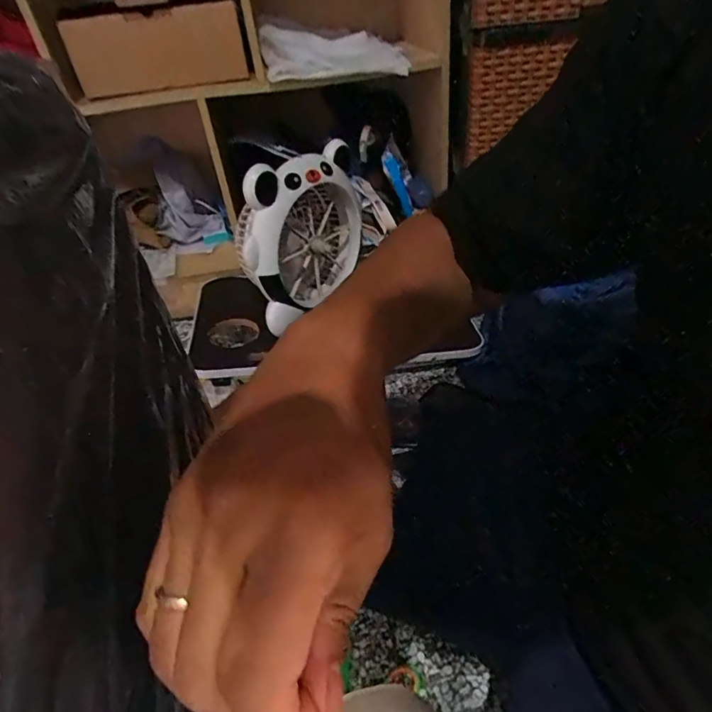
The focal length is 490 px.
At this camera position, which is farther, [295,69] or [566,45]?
[295,69]

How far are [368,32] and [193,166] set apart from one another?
0.42m

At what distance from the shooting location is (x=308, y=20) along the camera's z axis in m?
0.87

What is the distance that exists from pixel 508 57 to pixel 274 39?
1.253 ft

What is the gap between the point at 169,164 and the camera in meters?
0.95

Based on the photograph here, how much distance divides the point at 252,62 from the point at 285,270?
1.059 ft

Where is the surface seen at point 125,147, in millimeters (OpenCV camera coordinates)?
(-383, -346, 814)

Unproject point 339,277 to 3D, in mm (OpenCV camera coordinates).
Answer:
(-28, -134, 838)

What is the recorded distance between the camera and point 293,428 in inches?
6.74

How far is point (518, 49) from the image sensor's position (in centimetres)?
63.9

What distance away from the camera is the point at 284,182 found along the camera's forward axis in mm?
660

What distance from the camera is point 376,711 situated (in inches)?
6.45

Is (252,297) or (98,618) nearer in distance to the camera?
(98,618)

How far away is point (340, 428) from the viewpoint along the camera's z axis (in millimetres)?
174

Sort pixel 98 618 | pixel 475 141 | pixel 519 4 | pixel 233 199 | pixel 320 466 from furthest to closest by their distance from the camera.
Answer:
pixel 233 199 → pixel 475 141 → pixel 519 4 → pixel 98 618 → pixel 320 466

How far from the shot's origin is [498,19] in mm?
618

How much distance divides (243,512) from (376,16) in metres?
0.97

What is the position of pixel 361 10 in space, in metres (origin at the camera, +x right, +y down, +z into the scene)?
(0.009, -0.597, 0.849)

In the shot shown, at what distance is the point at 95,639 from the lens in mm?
205

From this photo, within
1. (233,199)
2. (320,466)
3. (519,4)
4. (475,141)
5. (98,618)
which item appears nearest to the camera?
(320,466)

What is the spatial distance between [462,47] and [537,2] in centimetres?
13.6

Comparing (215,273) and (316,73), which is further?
(215,273)

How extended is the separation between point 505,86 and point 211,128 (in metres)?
0.42
